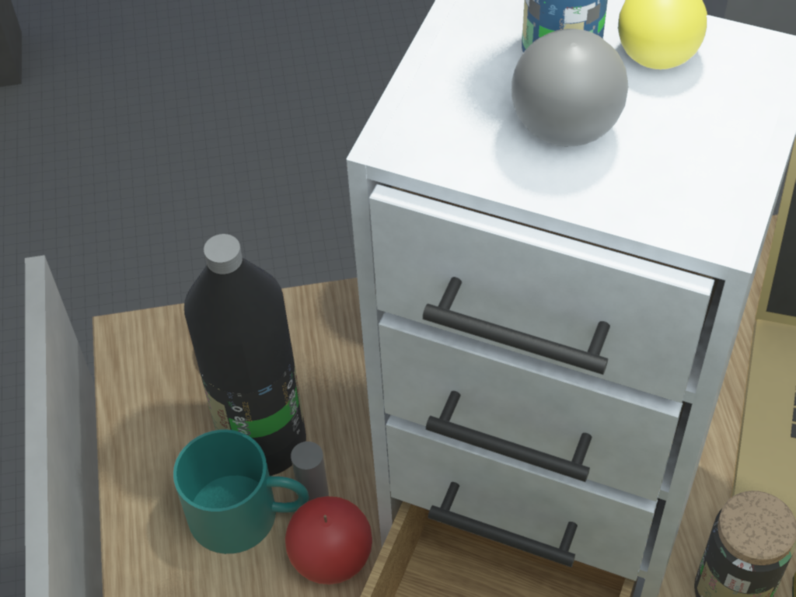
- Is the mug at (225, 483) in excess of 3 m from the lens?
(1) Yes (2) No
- (2)
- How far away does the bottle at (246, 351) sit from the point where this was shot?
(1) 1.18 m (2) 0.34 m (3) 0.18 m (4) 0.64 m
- (1)
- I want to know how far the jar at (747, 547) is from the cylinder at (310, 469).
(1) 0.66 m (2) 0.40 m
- (2)
